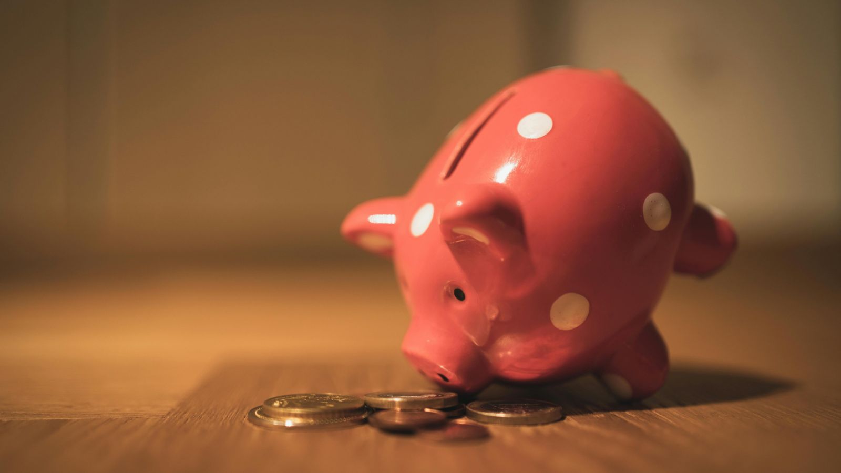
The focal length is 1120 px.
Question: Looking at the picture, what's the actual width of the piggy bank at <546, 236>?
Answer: 8.1 centimetres

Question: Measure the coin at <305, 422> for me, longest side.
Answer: 2.7 centimetres

